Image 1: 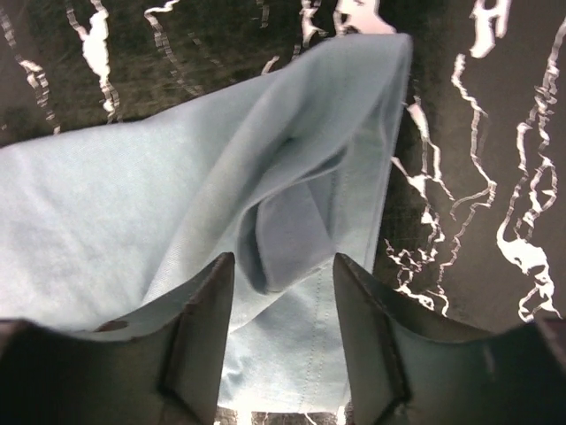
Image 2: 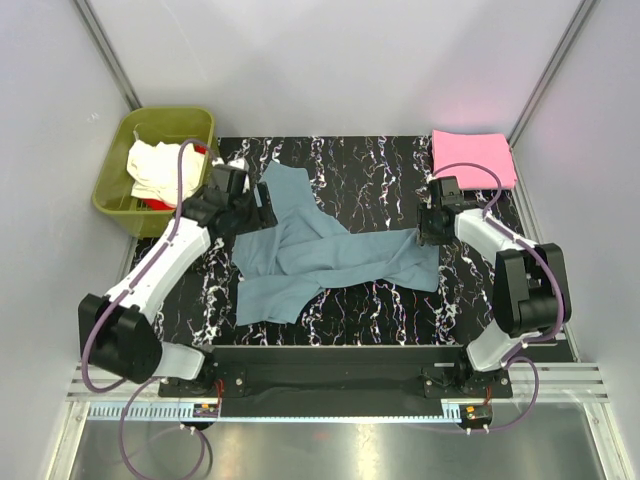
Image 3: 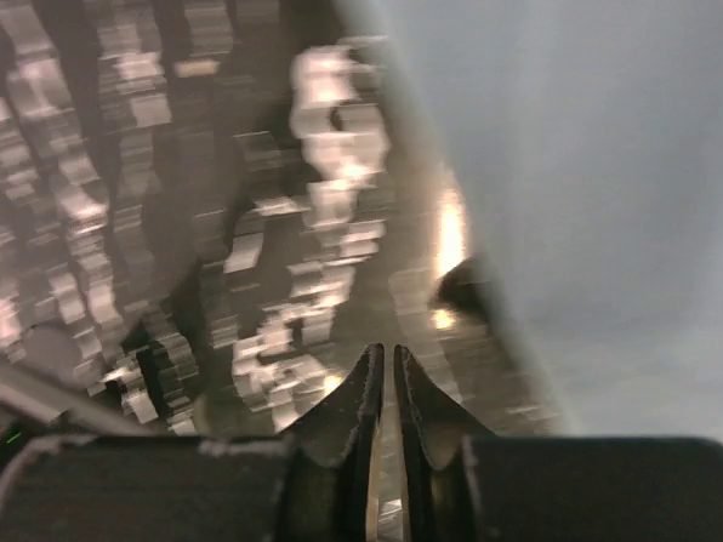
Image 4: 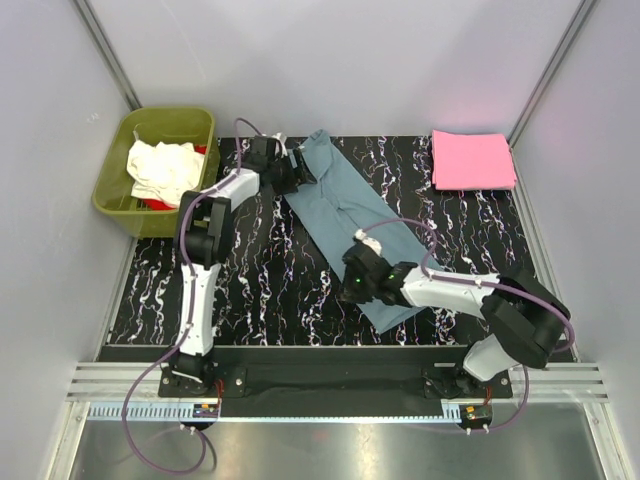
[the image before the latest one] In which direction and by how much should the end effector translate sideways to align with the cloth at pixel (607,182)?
59mm right.

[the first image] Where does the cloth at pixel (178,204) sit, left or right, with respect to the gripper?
Left.

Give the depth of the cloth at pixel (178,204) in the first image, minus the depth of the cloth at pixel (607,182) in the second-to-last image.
58mm.

